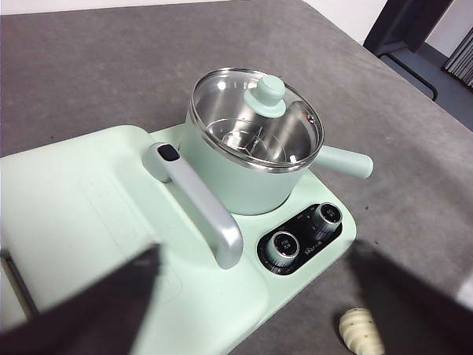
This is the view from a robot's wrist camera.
> Gripper needs to go left or right to reach the swirled bun at (359, 331)?
right
> Report fingertip-to-steamer at (256, 138) range. Use m. Leave out the unit.
0.307
> Looking through the gripper camera, what's the vertical distance between the gripper's aim line and the swirled bun at (359, 331) (m)? Leave out the unit. Count up as positive.
-0.239
> In the approach direction, what's the distance between the fingertips and the swirled bun at (359, 331) (m)? Leave out the unit.
0.203
